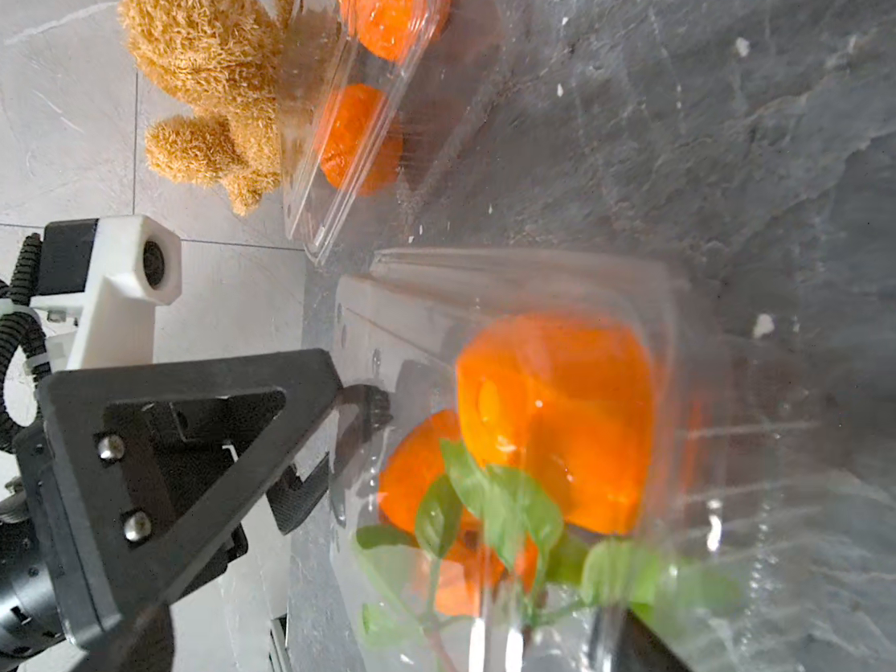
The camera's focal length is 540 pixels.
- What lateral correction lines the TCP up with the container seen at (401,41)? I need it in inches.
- 0.2 inches right
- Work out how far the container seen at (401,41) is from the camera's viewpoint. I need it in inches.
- 9.7 inches
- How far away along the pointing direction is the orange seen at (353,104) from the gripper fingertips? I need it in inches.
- 8.9 inches
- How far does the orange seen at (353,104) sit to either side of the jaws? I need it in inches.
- 0.8 inches left
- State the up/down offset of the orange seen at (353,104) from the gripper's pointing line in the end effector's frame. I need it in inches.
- 2.2 inches up
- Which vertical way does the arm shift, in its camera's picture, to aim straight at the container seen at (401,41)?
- Up
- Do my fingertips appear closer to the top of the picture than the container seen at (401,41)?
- No
